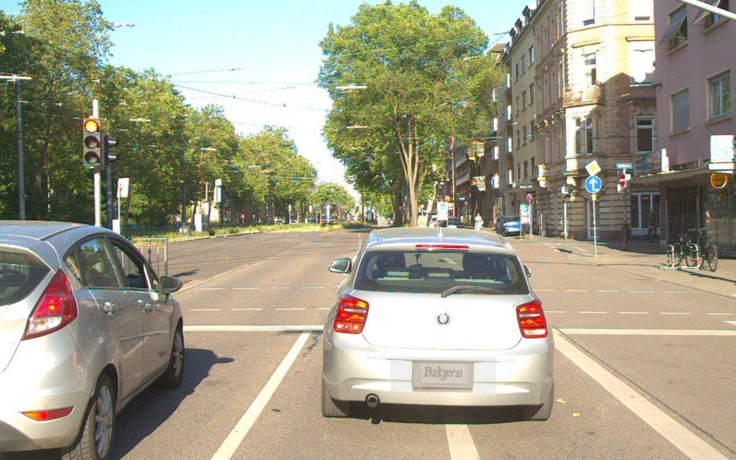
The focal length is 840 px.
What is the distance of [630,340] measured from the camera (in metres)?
10.5

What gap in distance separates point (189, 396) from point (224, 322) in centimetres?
487

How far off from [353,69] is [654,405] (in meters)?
60.4

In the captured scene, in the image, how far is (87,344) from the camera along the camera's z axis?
4959mm

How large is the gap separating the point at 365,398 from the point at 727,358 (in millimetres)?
5208

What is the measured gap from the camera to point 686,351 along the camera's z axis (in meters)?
9.71

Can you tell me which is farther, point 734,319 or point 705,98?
point 705,98

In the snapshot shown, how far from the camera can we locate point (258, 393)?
7.39 m

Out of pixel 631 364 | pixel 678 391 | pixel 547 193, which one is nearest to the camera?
pixel 678 391

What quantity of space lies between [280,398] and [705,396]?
3.69 meters

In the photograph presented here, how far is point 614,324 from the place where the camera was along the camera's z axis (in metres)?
12.1

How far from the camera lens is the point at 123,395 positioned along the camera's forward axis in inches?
222

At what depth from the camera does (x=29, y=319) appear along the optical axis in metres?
4.66

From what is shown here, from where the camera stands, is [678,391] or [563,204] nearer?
[678,391]

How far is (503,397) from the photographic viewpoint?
578 cm

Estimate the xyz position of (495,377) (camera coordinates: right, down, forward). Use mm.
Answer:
(882, 971, 5795)

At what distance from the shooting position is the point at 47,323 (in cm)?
475

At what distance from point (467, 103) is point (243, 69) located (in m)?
40.0

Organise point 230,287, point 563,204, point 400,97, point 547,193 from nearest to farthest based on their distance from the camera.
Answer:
1. point 230,287
2. point 563,204
3. point 547,193
4. point 400,97

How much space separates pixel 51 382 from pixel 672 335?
8405 mm

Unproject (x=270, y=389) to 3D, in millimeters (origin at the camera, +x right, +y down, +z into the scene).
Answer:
(-848, 1333, 7490)

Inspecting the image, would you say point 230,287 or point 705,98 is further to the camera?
point 705,98

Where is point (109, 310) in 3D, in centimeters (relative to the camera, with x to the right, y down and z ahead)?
(-161, 48, 539)
